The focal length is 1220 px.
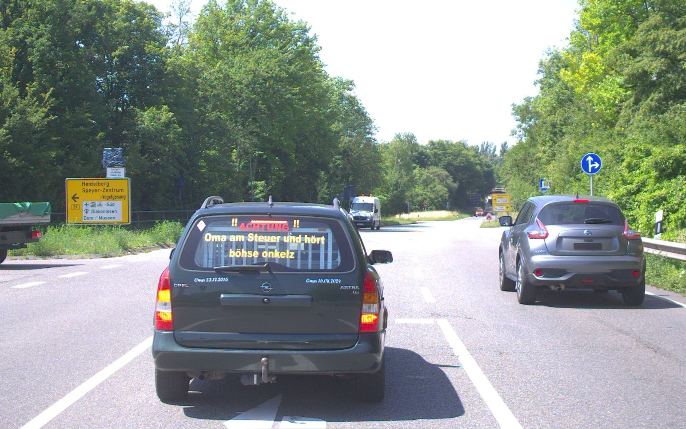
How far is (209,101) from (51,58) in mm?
20483

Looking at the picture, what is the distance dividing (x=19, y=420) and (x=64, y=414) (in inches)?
12.7

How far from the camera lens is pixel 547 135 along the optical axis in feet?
242

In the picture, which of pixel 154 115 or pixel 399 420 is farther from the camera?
pixel 154 115

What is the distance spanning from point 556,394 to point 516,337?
12.8 feet

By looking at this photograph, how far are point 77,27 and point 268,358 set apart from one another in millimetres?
51963

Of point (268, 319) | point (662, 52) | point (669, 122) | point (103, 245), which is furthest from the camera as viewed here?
point (662, 52)

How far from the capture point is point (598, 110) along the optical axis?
56.1 m

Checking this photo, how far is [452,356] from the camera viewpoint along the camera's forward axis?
11.8 m

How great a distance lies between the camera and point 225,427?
806 cm

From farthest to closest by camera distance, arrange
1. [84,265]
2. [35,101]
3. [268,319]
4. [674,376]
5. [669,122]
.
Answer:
[35,101] > [669,122] > [84,265] > [674,376] > [268,319]

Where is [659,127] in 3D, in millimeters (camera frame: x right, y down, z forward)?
(10177, -2638, 39112)

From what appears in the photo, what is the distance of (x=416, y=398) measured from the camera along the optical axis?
30.5ft

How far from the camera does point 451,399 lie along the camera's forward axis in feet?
30.6

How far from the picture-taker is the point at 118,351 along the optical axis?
11843 millimetres

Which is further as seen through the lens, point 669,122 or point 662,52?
point 662,52

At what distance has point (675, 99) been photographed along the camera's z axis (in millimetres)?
40821

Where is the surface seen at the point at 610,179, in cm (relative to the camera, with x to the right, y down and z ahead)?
(927, -104, 4214)

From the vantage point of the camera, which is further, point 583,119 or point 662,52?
point 583,119

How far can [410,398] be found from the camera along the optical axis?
9.18 m

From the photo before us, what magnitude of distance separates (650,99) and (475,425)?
1425 inches

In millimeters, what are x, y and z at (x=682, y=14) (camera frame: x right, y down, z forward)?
(11770, -6663, 42086)

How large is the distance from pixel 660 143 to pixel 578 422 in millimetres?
30959
